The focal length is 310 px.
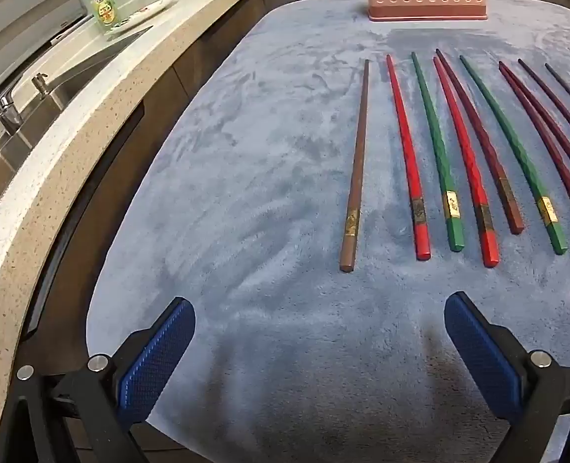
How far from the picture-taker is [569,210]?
13.4cm

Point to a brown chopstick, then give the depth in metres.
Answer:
(356, 167), 0.205 metres

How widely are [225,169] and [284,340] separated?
147mm

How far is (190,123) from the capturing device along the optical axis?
0.305 metres

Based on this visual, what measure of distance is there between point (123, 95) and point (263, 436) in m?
0.347

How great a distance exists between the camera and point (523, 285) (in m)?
0.126

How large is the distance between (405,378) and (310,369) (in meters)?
0.047

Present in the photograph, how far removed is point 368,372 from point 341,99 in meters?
0.223

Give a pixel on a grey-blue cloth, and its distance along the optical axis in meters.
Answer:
(266, 182), 0.221 meters

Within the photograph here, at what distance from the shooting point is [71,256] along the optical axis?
0.240 m

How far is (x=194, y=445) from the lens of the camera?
0.134 m

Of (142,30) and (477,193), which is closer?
(477,193)

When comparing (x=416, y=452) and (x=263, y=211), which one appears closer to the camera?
(x=416, y=452)

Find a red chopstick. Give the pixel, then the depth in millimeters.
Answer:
(408,162), 191 millimeters

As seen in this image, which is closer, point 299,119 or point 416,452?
point 416,452

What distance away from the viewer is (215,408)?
5.68 inches

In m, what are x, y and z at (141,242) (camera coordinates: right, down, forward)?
(-0.116, 0.010, 0.228)

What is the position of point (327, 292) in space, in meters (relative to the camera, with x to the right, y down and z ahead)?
(0.023, 0.034, 0.164)

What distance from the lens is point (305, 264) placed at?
17.6cm

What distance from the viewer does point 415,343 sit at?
0.134 metres

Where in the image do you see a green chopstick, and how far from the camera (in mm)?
(438,157), 184 mm
